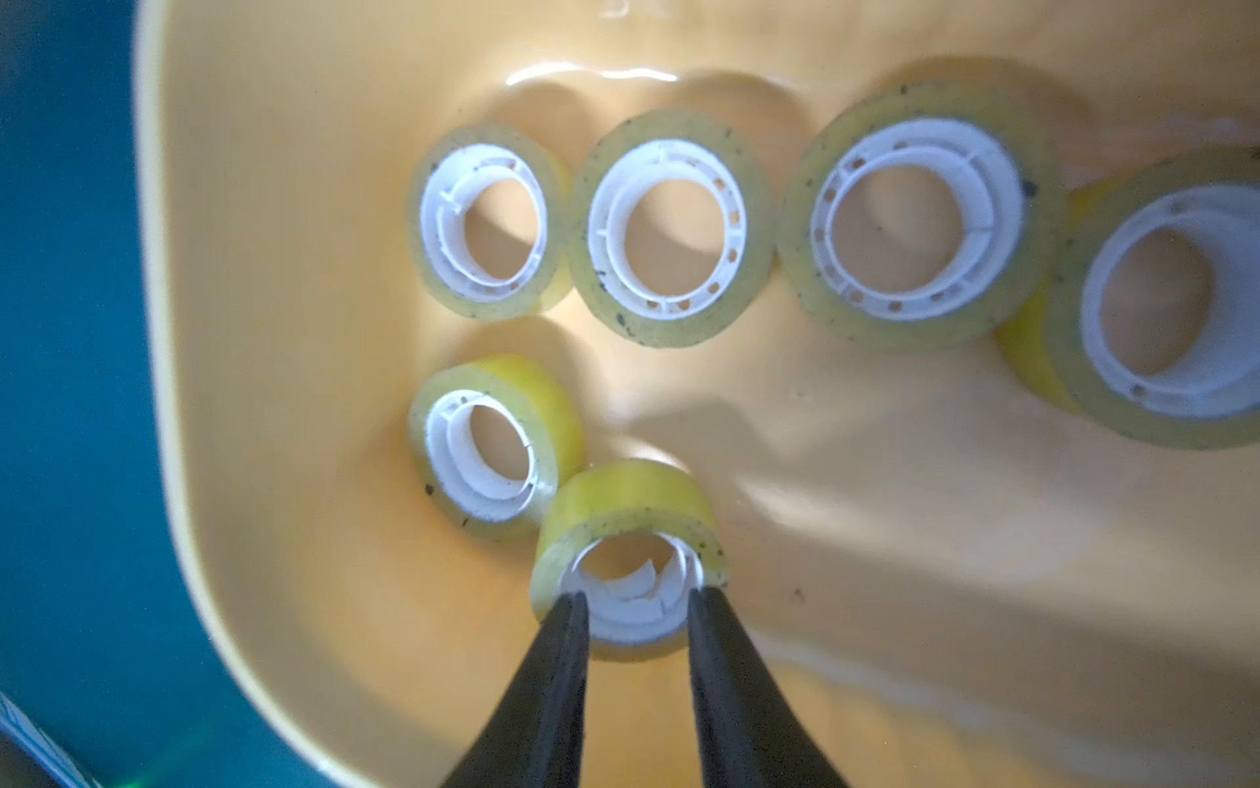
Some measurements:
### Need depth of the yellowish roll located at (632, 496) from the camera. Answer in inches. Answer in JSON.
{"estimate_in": 3.7}

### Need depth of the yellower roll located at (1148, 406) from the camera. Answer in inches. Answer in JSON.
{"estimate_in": 3.0}

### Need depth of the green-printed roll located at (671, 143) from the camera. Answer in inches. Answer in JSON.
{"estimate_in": 3.5}

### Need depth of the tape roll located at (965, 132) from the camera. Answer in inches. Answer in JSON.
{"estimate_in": 3.0}

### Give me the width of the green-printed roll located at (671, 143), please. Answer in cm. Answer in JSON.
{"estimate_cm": 4.2}

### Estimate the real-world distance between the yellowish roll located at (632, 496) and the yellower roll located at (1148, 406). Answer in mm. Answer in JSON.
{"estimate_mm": 93}

